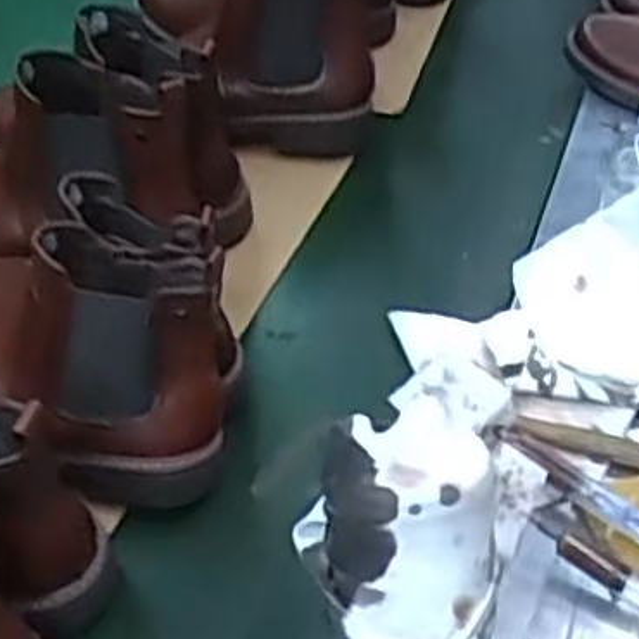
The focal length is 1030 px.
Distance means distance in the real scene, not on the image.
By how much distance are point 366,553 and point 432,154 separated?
0.582m

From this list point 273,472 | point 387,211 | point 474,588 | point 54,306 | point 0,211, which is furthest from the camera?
point 387,211

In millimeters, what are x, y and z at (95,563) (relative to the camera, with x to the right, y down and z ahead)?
(-126, 139, 601)

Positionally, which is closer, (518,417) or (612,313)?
(518,417)

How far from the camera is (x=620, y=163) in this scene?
2.567 ft

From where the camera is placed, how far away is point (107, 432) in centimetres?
62.8

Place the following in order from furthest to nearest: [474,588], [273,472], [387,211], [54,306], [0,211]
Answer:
[387,211] → [0,211] → [273,472] → [54,306] → [474,588]

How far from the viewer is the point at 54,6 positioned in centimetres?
120.1

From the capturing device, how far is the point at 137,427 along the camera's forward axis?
0.632 metres

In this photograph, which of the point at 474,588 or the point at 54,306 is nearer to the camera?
the point at 474,588

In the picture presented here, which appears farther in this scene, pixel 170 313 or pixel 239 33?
pixel 239 33

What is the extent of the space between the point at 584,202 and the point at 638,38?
201mm

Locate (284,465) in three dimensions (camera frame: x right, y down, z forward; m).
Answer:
(-0.023, 0.097, 0.696)

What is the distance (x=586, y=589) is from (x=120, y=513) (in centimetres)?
29.0

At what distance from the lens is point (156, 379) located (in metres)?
0.628

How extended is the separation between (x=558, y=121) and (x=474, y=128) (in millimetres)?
82

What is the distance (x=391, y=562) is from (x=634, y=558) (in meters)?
0.191

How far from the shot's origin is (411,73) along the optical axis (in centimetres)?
99.4

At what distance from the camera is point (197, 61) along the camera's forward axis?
751 millimetres

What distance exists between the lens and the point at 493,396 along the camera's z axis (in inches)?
25.58

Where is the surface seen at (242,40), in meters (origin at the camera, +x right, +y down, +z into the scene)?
(-0.064, -0.233, 0.868)

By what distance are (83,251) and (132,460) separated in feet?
0.430

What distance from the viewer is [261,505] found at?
26.70 inches
